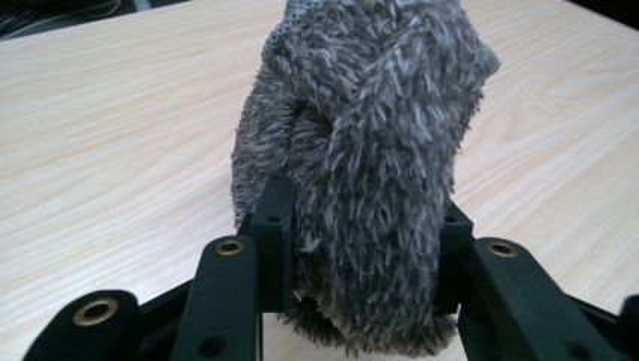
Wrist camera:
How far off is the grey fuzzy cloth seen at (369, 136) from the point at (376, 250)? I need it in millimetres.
26mm.
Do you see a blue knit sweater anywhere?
No.
